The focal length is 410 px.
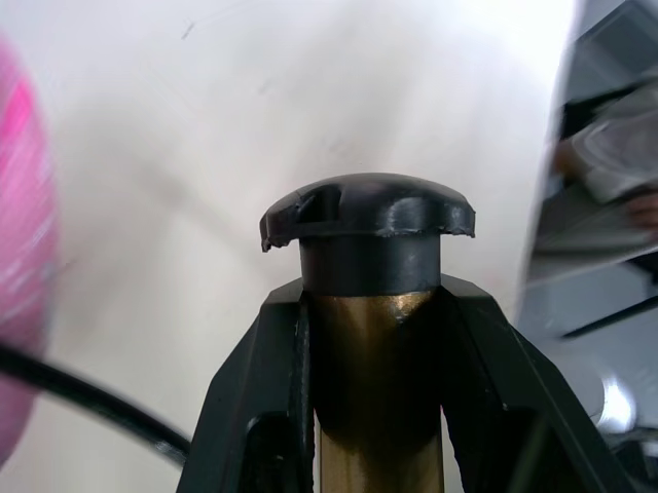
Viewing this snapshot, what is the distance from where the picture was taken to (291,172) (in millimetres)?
229

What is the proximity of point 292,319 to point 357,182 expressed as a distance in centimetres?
2.7

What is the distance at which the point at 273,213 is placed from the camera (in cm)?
7.5

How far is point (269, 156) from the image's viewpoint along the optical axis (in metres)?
0.227

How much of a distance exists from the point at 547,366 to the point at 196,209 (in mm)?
173

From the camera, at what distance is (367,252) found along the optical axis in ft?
0.235

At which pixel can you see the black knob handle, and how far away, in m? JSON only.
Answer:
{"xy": [369, 210], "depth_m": 0.067}

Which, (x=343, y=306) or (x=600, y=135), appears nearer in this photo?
(x=343, y=306)

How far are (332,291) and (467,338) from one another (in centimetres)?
2.5

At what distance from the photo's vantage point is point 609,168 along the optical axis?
858mm

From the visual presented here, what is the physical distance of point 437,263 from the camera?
0.079 meters

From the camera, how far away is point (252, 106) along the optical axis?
0.234m

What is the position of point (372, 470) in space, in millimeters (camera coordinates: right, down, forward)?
(9, 43, 78)

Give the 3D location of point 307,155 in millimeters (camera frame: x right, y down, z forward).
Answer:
(-12, -55, 237)

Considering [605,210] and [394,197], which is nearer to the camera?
[394,197]

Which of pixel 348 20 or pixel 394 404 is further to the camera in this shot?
pixel 348 20

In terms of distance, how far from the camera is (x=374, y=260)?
72 mm

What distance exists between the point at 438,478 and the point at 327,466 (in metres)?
0.023
